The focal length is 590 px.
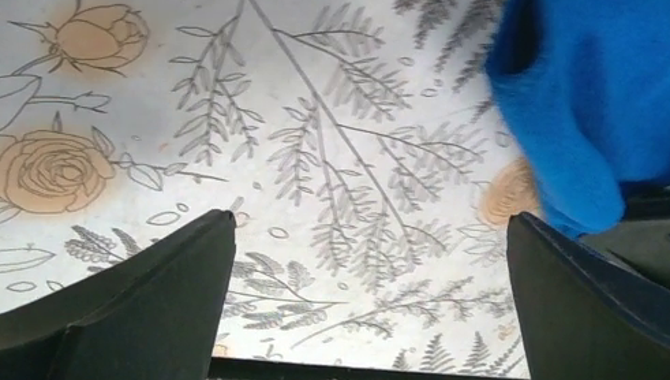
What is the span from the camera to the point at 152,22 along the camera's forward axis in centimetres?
13.8

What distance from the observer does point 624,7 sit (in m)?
0.177

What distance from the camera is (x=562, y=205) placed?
0.741ft

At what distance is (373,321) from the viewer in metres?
0.263

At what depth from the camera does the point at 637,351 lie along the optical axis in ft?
0.244

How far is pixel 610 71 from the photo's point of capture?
19.3 centimetres

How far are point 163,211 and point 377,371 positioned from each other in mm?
160

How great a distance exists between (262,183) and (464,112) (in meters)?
0.073

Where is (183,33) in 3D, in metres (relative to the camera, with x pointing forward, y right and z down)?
(0.143, -0.036, -0.038)

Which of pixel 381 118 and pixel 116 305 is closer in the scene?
pixel 116 305

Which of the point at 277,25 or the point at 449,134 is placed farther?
the point at 449,134

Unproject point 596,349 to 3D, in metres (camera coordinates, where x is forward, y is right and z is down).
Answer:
(0.089, 0.040, 0.024)

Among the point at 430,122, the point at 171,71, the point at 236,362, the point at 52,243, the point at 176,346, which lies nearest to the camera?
the point at 176,346

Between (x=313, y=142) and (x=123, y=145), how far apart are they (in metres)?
0.054

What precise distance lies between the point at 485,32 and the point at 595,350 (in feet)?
0.383

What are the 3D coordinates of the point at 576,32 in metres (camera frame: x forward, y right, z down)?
(0.177, 0.076, -0.050)

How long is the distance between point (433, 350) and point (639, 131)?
0.489 feet

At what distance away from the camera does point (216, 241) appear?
138mm

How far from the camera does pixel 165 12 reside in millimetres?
138

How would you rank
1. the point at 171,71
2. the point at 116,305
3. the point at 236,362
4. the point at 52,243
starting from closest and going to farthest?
1. the point at 116,305
2. the point at 171,71
3. the point at 52,243
4. the point at 236,362

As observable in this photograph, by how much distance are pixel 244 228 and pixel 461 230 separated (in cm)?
9.7

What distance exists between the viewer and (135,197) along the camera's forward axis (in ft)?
0.554

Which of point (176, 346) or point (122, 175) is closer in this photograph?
point (176, 346)
